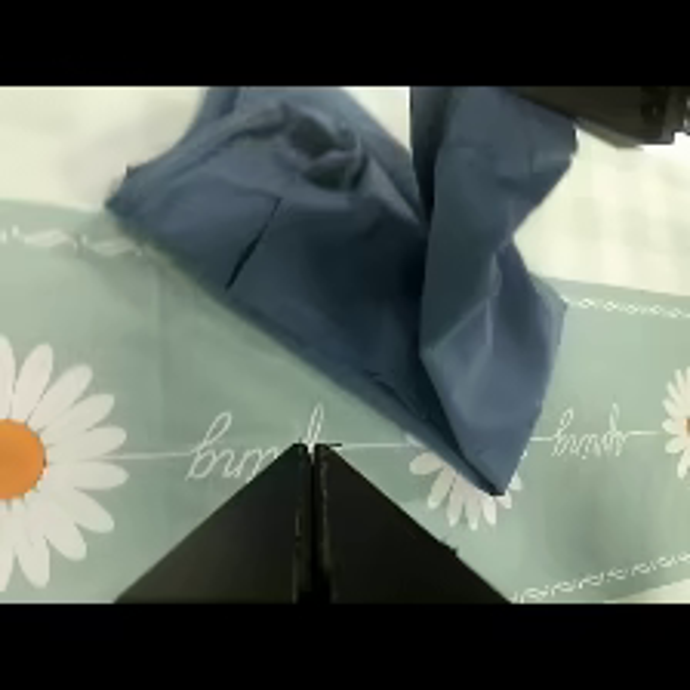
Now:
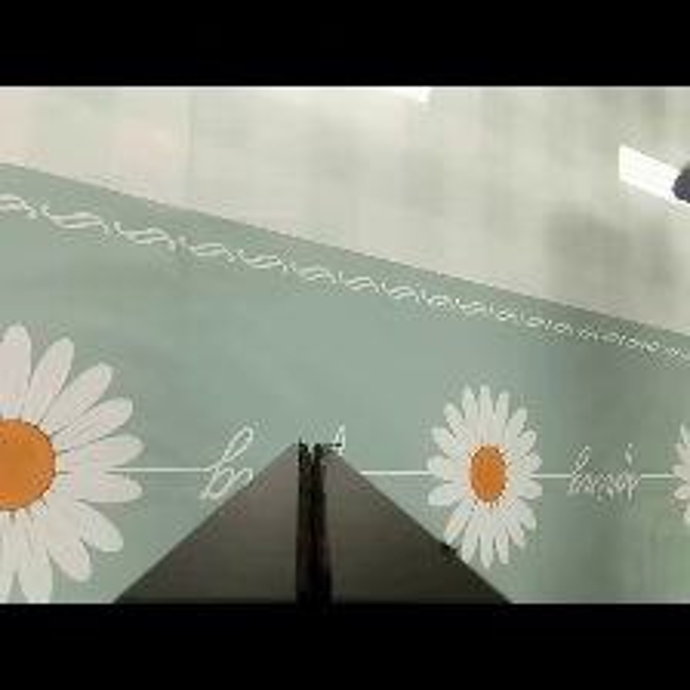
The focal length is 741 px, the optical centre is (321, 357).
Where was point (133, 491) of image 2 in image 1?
[121, 476]
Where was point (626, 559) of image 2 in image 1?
[619, 514]
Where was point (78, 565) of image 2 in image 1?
[73, 546]
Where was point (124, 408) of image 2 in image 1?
[106, 402]
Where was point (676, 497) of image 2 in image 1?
[667, 451]
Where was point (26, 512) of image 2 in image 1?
[20, 501]
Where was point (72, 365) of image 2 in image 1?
[53, 367]
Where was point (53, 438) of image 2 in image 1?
[41, 434]
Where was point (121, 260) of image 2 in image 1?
[92, 268]
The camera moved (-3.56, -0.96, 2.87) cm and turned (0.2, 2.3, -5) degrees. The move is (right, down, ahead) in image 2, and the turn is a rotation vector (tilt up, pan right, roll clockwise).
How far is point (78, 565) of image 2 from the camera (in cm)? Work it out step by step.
Same point in image 1: (73, 546)
Lens distortion: small
Corrected for the turn = (73, 546) rotated by (-0.2, -2.3, 5) degrees = (23, 528)
Disparity in x = 23 - 78 = -55 px
Pixels from centre = 23 - 321 = -298 px
Depth = (focal length * move right - pixels from centre * move ahead) / disparity = (741 * (-3.56) - (-298) * 2.87) / (-55) = (-2637.96 - (-855.26)) / (-55) = -1782.7 / (-55) = 32.4 cm
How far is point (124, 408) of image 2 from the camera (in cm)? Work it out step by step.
Same point in image 1: (106, 402)
Lens distortion: small
Corrected for the turn = (106, 402) rotated by (-0.2, -2.3, 5) degrees = (70, 385)
Disparity in x = 70 - 124 = -54 px
Pixels from centre = 70 - 321 = -251 px
Depth = (focal length * move right - pixels from centre * move ahead) / disparity = (741 * (-3.56) - (-251) * 2.87) / (-54) = (-2637.96 - (-720.37)) / (-54) = -1917.59 / (-54) = 35.5 cm
